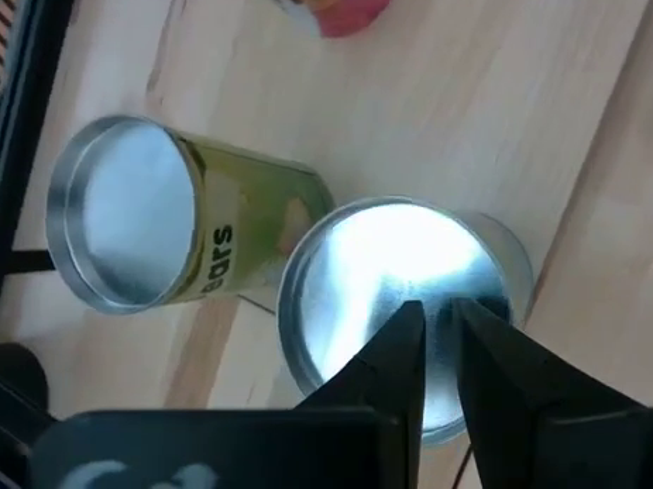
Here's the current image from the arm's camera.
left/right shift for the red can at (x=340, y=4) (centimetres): 3.5 to the left
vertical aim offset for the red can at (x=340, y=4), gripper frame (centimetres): 8.6 up
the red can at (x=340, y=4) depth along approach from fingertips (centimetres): 13.7
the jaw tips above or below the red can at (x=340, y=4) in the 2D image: below
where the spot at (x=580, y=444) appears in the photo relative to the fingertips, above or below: below
